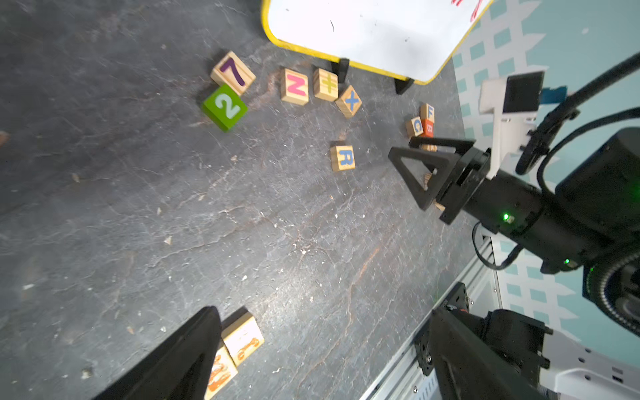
How far off are the gripper fingertips from the whiteboard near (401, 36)? Reply in plain English. Approximately 13.7 in.
After a 20 in push forward along its pointing axis, is the end effector still shy of the light-wood letter block near (230, 72)? Yes or no? No.
what's the in-plane offset to the light-wood letter block near (230, 72) from the tool tip's line
Reply in plain English. You'd go 3.5 in left and 3.5 in up.
